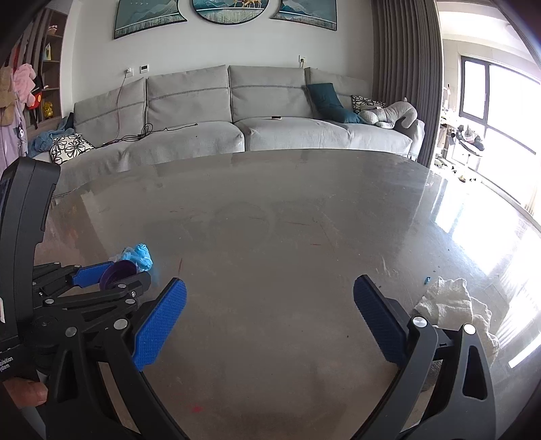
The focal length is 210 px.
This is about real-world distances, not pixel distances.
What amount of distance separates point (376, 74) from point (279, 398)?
289.6cm

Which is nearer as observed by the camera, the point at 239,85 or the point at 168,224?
the point at 168,224

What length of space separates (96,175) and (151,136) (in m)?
0.430

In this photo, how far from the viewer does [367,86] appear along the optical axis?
6.020 ft

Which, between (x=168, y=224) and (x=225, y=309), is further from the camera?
(x=168, y=224)

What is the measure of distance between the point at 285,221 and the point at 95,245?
30.5 cm

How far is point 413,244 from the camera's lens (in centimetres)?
24.9

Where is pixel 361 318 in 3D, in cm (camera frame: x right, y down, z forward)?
(8.5, 8.9, 16.4)

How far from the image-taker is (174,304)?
94mm

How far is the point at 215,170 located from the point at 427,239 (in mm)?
464

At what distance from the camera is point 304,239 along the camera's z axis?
0.865 ft

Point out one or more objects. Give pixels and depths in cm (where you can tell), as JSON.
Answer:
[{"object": "dark curtain", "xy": [402, 68], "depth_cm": 143.2}, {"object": "window", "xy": [490, 95]}]

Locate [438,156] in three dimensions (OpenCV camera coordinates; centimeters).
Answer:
(273.3, -107.4, 241.9)

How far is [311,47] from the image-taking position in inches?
62.01

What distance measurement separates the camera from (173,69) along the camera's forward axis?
1.361 metres

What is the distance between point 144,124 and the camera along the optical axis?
130.4 cm

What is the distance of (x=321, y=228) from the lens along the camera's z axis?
0.927 ft

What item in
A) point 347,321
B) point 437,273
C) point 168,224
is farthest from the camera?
point 168,224
